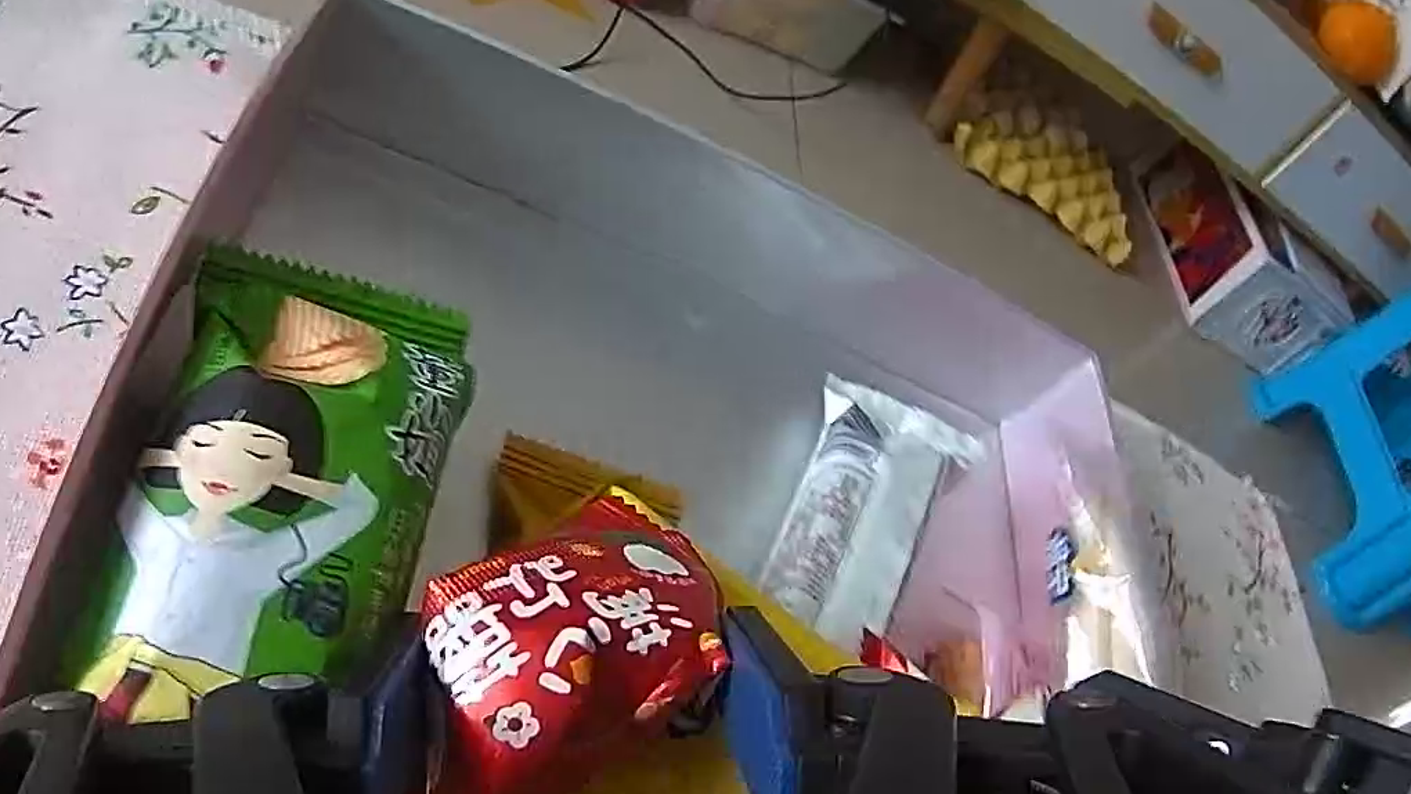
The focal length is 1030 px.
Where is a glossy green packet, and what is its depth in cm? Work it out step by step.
Location: (277, 506)
Opposite edges: (138, 466), (414, 562)
Size in the image = √((414 - 138)² + (562 - 466)²) = 292 px
Physical size ≈ 4.6 cm
Depth = focal length · physical size / size in the image = 1030 · 4.6 / 292 = 16.2 cm
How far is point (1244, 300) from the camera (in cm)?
111.3
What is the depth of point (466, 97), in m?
0.24
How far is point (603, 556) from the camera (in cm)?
14.3
